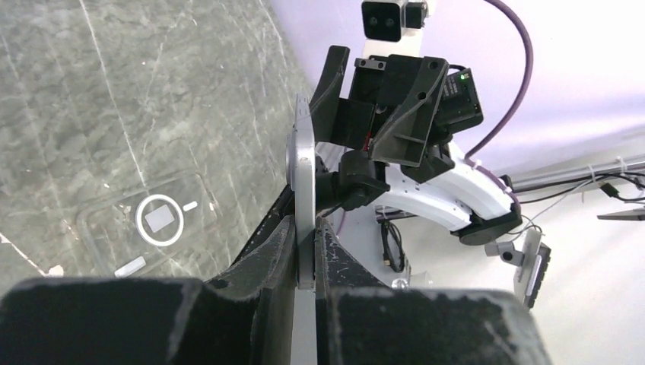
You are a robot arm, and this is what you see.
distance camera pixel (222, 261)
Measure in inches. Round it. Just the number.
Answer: 16
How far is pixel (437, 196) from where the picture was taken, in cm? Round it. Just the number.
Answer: 55
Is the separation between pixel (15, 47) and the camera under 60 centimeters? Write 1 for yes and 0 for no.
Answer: 1
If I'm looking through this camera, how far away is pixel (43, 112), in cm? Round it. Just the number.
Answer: 27
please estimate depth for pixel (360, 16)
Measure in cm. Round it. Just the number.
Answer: 68
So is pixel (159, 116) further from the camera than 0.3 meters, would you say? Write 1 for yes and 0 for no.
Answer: 1
